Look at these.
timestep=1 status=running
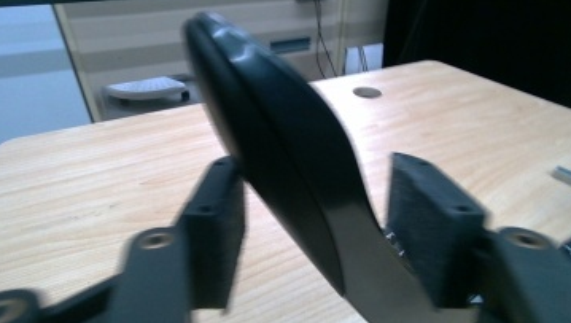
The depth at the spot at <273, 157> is 7.6 cm.
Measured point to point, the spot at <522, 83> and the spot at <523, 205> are 115.9 cm apart.
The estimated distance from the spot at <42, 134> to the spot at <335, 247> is 52.8 cm.
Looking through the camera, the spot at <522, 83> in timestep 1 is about 127.0 cm away.
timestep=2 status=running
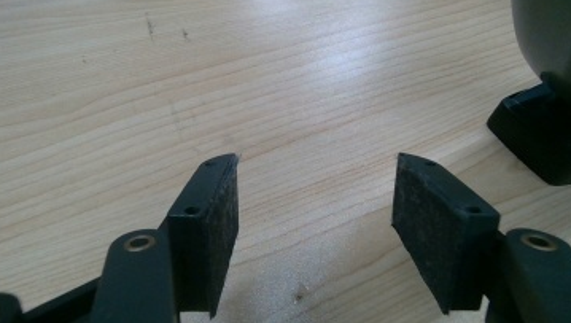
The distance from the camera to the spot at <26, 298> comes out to 11.8 cm.
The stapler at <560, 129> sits 15.2 cm from the camera.
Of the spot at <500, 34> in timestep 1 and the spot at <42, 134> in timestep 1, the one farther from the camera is the spot at <500, 34> in timestep 1.
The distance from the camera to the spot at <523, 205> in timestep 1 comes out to 35.5 cm.
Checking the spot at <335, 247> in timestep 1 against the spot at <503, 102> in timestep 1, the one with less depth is the spot at <335, 247> in timestep 1.
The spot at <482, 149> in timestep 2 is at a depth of 16.7 cm.
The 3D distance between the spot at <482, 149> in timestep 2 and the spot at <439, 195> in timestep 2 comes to 10.7 cm.
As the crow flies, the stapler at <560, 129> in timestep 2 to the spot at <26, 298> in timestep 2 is 22.3 cm.
